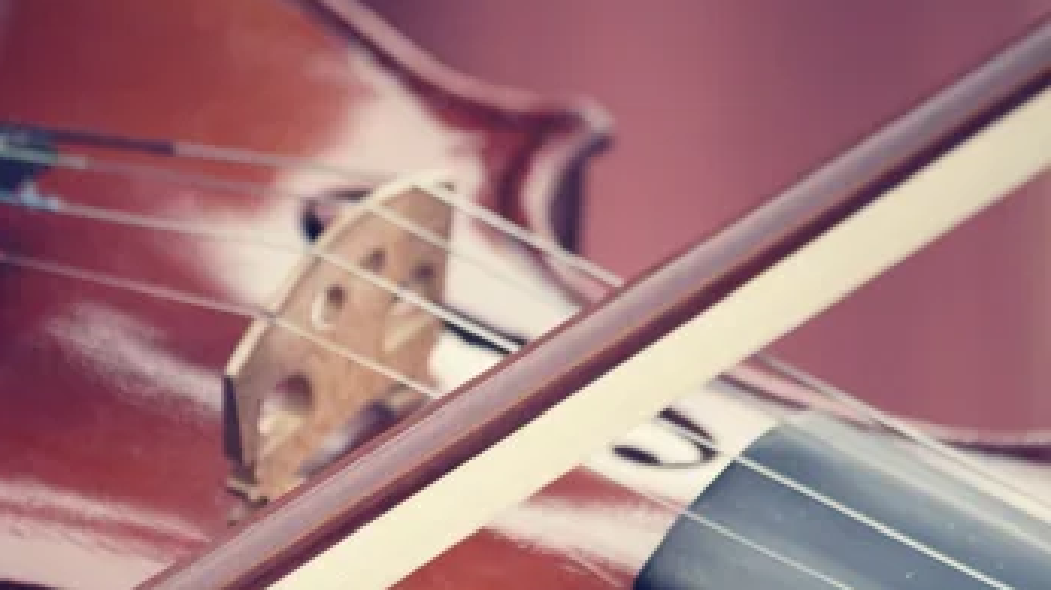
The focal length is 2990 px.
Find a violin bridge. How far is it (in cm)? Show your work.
Pixel: (340, 340)
Opposite edges: (240, 494), (434, 192)
Size in pixels = √((434 - 240)² + (494 - 192)²) = 359 px
True size ≈ 4.1 cm
Depth = focal length × true size / size in pixels = 2990 × 4.1 / 359 = 34.1 cm
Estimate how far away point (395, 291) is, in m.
0.345
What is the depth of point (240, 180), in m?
0.394
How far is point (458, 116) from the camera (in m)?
0.427
